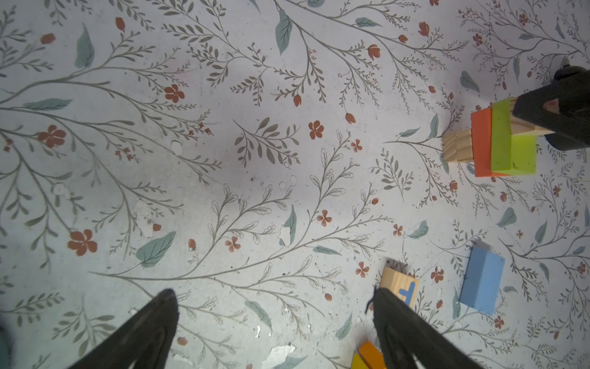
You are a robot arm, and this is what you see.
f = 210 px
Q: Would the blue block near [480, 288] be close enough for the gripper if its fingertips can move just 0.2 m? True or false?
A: false
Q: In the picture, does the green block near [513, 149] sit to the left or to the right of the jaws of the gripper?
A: right
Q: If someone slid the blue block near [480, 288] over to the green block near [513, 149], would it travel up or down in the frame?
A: up
